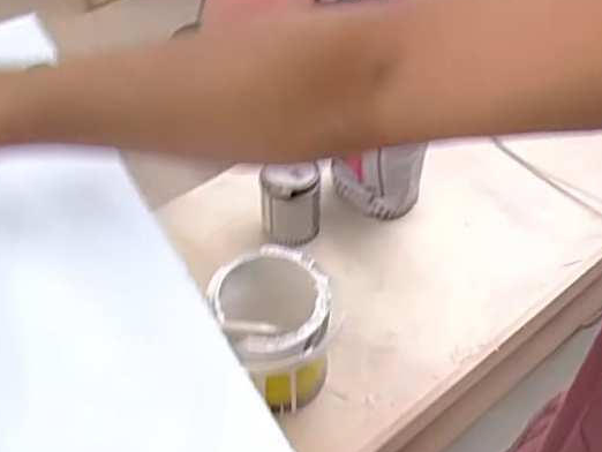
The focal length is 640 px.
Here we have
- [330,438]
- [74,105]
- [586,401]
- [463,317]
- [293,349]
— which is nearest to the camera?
[586,401]

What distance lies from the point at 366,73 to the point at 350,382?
2.397 ft

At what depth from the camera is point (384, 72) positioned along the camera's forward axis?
1.081ft

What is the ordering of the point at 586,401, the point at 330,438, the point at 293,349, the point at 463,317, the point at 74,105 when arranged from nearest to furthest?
1. the point at 586,401
2. the point at 74,105
3. the point at 293,349
4. the point at 330,438
5. the point at 463,317

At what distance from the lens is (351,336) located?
1.035 meters

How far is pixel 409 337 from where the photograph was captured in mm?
1055

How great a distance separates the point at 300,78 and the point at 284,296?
0.677 m

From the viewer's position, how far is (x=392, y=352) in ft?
3.380

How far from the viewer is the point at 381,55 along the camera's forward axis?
1.073 feet

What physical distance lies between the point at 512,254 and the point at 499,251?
0.024m

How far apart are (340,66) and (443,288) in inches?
34.50

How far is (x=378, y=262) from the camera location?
1167mm

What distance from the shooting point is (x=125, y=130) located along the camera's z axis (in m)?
0.372

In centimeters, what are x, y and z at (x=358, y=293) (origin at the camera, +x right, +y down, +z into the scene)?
(9.8, 11.6, 110.2)

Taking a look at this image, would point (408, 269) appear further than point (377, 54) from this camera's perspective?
Yes

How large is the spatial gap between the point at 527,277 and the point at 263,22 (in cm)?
97.1

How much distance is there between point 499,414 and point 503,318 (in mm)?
445

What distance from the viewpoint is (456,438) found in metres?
1.388

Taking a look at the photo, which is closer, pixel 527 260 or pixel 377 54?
pixel 377 54

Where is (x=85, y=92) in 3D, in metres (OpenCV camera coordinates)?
(-0.118, -0.073, 0.354)

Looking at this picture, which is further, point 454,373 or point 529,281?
point 529,281

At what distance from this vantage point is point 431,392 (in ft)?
3.231

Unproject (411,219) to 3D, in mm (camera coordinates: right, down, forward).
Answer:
(205, -12, 1197)
